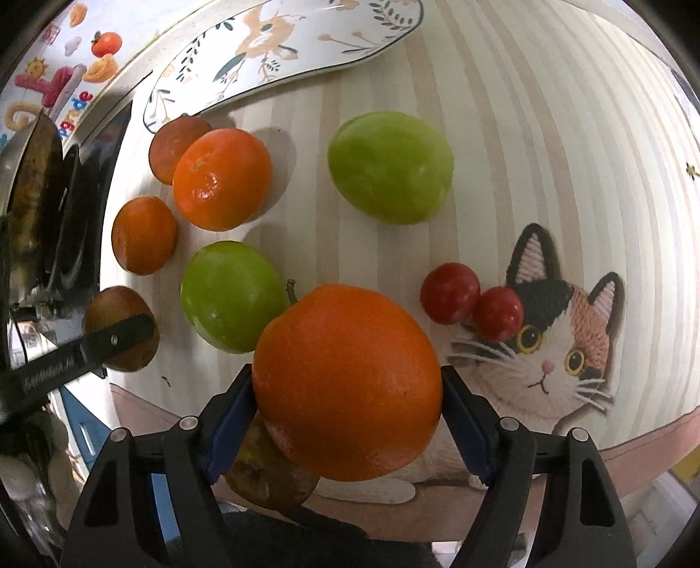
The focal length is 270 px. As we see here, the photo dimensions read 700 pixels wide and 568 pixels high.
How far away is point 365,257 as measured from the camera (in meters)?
0.127

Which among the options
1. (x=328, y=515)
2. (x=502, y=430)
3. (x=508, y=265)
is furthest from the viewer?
(x=328, y=515)

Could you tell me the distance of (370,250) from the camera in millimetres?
126

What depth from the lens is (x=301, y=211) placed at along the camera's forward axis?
0.447 feet

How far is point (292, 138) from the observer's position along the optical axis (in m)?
0.138

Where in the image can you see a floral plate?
(284, 52)

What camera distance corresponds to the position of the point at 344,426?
7.3 cm

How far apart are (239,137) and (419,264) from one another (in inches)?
4.13

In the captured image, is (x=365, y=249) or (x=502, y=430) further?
(x=365, y=249)

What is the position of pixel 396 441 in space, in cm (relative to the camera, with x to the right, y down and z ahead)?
(1.5, 4.6, 7.6)

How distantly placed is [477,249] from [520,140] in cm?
6.8

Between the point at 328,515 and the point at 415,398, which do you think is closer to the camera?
the point at 415,398

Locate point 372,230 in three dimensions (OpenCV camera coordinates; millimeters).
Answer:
(12, -32, 126)

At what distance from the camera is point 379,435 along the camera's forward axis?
2.91 inches

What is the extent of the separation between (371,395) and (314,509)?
0.135m

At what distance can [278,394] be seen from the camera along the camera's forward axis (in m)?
0.080

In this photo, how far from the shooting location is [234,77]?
145 millimetres

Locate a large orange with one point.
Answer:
(345, 384)

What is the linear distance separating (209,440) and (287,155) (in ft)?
0.478
